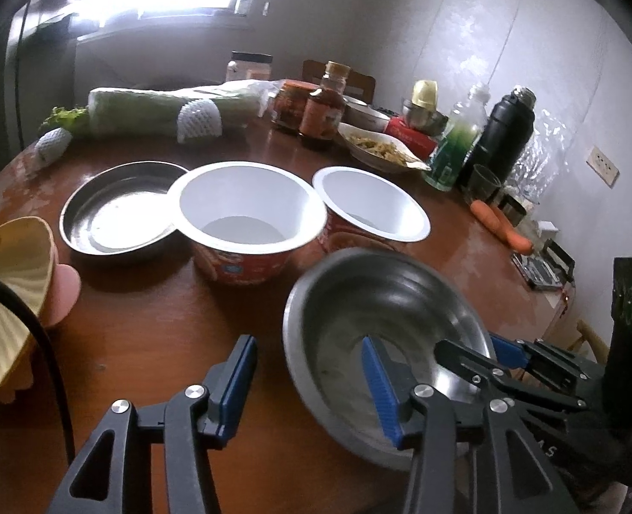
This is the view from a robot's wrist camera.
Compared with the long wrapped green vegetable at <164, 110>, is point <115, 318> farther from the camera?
No
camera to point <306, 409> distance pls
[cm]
~13.4 cm
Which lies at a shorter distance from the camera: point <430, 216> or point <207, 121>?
Point <207, 121>
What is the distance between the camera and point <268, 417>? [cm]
~12.5 cm
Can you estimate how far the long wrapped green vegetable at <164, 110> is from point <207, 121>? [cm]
~8.3 cm
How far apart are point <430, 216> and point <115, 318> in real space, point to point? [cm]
~39.3 cm
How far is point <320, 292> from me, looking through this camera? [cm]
~15.3 cm
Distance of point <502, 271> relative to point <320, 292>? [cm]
~32.5 cm
